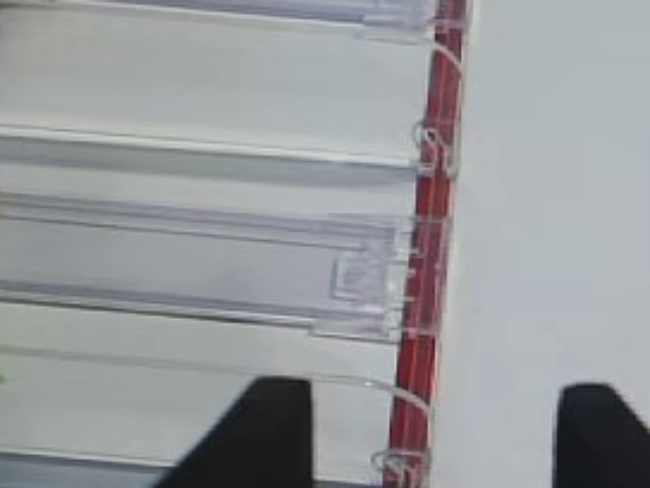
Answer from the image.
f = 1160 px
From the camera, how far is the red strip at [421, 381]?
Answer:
31.5 cm
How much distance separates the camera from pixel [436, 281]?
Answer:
33.4 cm
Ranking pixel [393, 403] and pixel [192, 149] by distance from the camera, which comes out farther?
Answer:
pixel [192, 149]
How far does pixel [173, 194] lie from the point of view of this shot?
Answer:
35.6 cm
